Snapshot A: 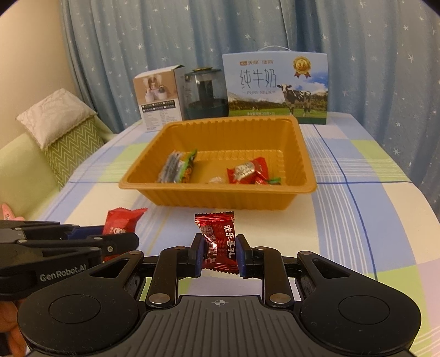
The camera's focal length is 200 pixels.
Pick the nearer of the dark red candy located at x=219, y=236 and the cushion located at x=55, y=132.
the dark red candy

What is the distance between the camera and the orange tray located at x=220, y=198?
roughly 0.279 metres

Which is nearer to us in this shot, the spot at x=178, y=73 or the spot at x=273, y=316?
the spot at x=273, y=316

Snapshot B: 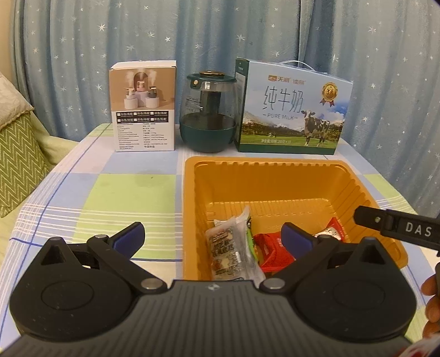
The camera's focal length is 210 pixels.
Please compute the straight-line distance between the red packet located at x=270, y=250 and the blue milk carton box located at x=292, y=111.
roughly 0.324 metres

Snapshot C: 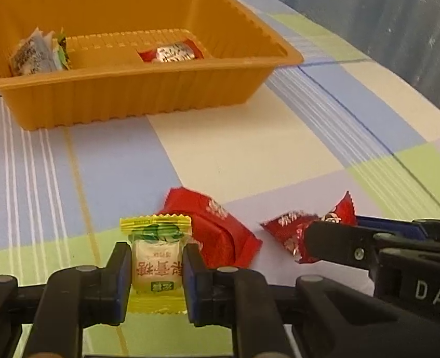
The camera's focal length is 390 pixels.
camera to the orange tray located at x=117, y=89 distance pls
roughly 0.283 metres

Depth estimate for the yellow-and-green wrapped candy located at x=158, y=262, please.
roughly 0.145 metres

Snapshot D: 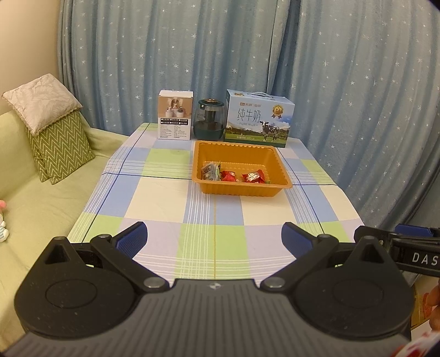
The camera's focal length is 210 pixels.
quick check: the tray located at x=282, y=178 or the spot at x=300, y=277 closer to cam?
the spot at x=300, y=277

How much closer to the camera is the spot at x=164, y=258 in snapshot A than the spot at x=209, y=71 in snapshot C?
0.223 metres

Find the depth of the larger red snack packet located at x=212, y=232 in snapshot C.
roughly 0.214 metres

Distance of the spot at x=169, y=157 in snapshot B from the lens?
roughly 0.425 metres

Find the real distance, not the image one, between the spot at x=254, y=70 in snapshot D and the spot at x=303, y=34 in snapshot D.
roughly 0.312 metres

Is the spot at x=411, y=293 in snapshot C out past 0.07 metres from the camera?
yes

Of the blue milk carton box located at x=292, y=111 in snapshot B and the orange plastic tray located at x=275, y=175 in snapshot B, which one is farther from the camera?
the blue milk carton box

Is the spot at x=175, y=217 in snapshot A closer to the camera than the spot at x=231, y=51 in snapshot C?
yes

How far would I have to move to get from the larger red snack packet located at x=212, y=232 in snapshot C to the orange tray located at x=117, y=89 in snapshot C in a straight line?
roughly 0.140 metres

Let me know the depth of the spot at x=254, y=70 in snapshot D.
roughly 0.853 metres

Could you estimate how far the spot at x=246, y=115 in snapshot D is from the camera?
roughly 0.798 metres

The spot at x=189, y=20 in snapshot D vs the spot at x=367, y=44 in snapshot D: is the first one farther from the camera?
yes

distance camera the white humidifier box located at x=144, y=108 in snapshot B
roughly 0.384 metres

